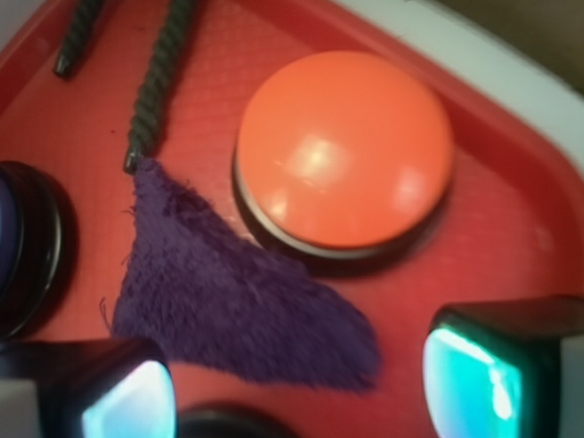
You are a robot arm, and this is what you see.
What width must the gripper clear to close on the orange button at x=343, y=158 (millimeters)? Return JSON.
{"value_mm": 72}
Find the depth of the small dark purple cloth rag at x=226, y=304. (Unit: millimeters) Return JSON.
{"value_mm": 114}
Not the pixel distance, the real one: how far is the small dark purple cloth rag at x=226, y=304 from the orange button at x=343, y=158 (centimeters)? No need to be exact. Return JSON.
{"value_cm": 6}
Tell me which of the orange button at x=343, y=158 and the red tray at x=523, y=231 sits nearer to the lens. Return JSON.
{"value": "orange button"}
